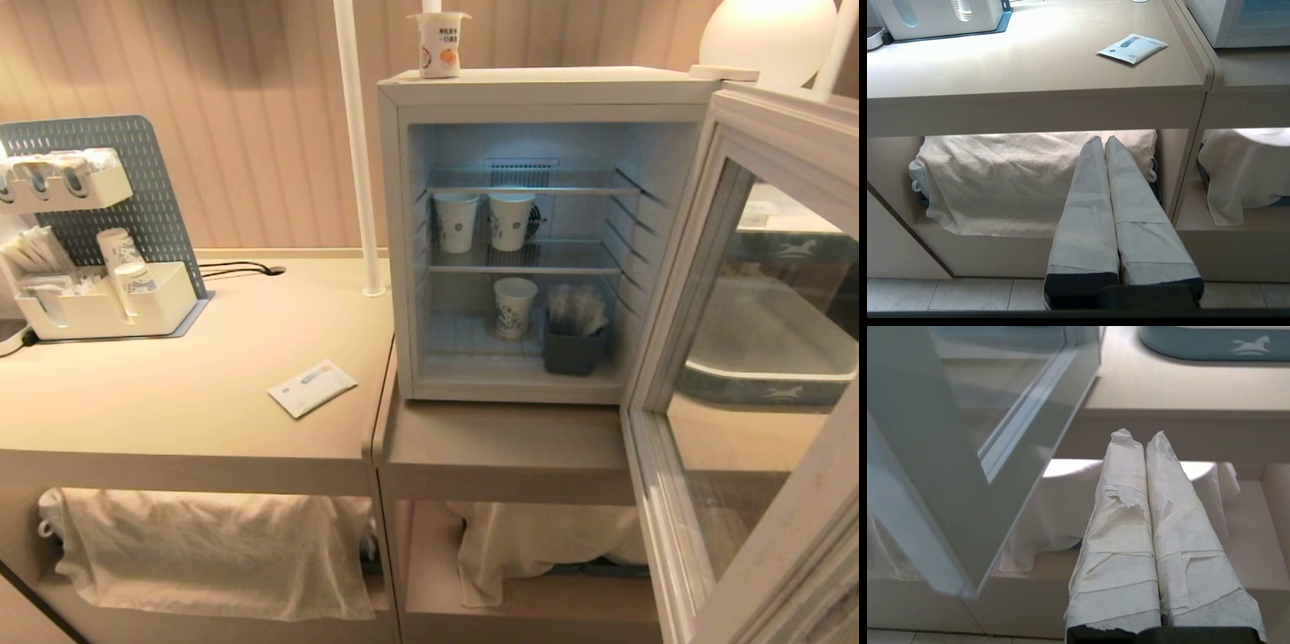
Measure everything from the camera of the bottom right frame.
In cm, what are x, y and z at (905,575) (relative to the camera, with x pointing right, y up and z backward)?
(-42.1, -22.0, -92.1)

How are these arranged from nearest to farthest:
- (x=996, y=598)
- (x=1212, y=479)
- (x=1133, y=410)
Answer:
1. (x=1133, y=410)
2. (x=1212, y=479)
3. (x=996, y=598)

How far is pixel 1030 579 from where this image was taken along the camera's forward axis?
0.875 meters

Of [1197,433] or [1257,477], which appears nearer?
[1197,433]

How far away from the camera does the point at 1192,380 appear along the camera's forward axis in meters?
0.506

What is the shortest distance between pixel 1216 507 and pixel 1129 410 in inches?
15.36

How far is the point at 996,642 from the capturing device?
46.40 inches

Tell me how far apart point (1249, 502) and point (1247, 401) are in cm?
58.0

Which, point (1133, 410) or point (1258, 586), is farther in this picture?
point (1258, 586)

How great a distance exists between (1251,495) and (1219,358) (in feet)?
1.853

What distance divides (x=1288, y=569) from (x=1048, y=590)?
578 millimetres

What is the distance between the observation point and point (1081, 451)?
0.544 metres

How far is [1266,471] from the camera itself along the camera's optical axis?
3.152ft

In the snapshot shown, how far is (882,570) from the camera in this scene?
92.8 centimetres

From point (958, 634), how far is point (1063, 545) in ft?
1.944

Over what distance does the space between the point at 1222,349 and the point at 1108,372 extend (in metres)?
0.178

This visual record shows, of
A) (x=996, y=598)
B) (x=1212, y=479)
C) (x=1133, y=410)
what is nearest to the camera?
(x=1133, y=410)

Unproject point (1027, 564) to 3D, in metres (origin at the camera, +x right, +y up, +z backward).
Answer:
(-0.121, -0.190, -0.886)

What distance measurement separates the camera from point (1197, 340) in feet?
1.710

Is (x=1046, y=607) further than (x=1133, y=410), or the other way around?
(x=1046, y=607)

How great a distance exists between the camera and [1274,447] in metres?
0.492

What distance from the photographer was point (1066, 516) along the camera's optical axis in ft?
2.680

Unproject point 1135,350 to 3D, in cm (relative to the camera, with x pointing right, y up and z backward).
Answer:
(9.5, 22.2, -58.0)
